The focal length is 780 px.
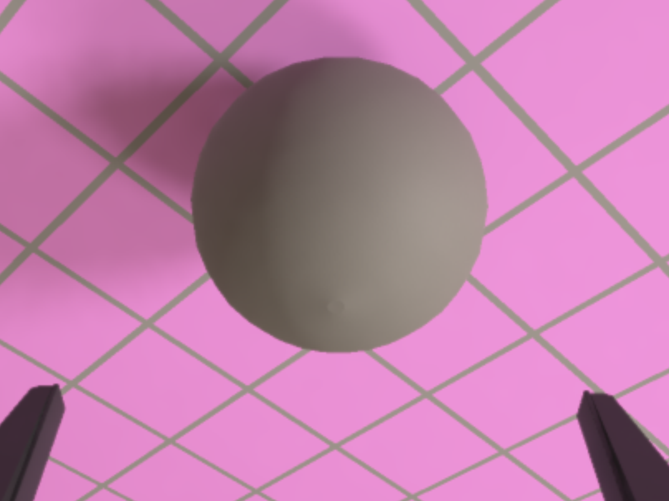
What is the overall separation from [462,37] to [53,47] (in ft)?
0.328

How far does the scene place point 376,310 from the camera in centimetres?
15.6

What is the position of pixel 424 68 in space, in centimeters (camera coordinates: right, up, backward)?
(2.2, 4.5, -19.4)

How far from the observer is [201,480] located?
1.010 feet

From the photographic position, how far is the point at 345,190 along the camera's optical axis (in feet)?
0.481

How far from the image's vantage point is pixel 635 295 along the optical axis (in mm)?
241

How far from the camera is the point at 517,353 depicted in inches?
10.17

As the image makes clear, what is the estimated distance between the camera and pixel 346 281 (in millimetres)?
151

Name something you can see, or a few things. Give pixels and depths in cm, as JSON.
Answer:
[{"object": "ball", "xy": [338, 204], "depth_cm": 14.7}]

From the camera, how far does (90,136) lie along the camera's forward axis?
8.18 inches

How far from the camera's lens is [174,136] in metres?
0.208

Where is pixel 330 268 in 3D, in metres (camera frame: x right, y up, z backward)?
(-0.001, -0.003, -0.149)
